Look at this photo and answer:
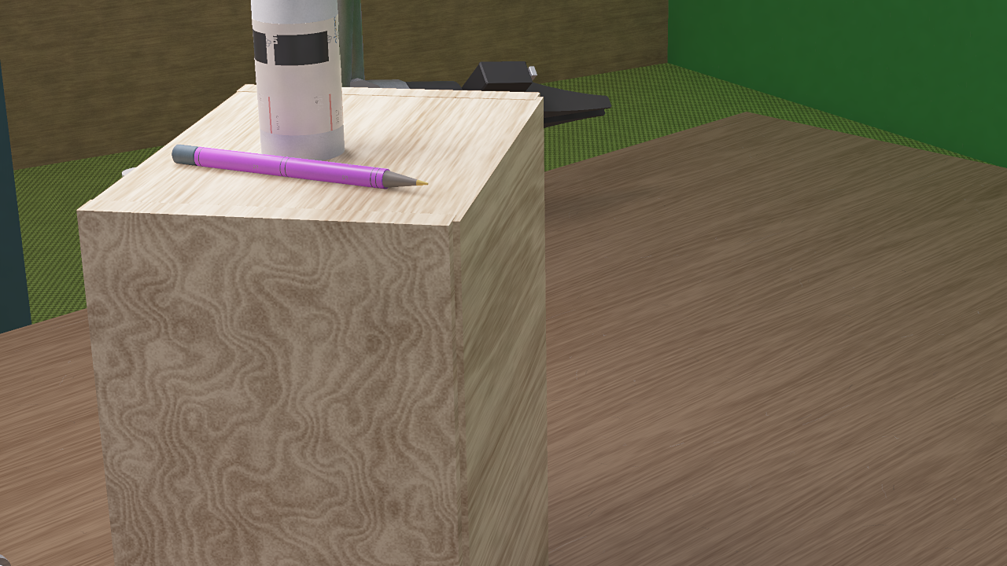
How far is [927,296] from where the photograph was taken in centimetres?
161.3

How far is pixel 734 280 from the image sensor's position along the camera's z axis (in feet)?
5.457

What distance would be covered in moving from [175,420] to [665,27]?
16.743 ft

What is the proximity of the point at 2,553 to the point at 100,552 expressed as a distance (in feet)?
0.216

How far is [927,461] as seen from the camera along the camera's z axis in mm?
1295

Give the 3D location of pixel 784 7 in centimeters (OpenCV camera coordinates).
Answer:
(85.0, -83.3, 532.6)

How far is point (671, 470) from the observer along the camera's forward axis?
1288 millimetres

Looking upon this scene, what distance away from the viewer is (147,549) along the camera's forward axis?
91.2cm

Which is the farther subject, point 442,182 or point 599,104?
point 599,104

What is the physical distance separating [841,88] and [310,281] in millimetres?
4505

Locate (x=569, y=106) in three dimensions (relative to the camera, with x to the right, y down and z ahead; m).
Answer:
(0.066, -0.177, 1.762)

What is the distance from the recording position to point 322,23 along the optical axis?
0.904 meters

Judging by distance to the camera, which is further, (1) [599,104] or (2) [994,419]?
(1) [599,104]

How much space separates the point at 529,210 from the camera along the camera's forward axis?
1.014 meters

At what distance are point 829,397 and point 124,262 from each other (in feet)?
2.341

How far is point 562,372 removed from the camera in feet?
4.802
